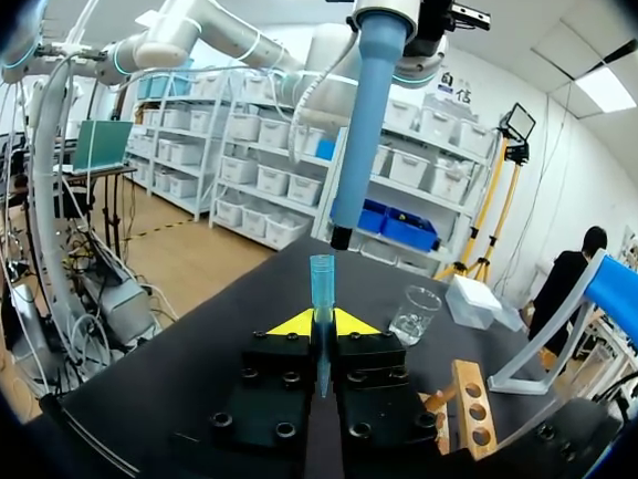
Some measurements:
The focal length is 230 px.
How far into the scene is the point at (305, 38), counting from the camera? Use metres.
approx. 1.95m

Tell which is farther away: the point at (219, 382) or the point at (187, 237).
the point at (187, 237)

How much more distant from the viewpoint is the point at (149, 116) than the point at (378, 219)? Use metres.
approx. 0.69m

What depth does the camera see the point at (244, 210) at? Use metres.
approx. 2.10m

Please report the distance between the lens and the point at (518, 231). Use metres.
approx. 1.76m

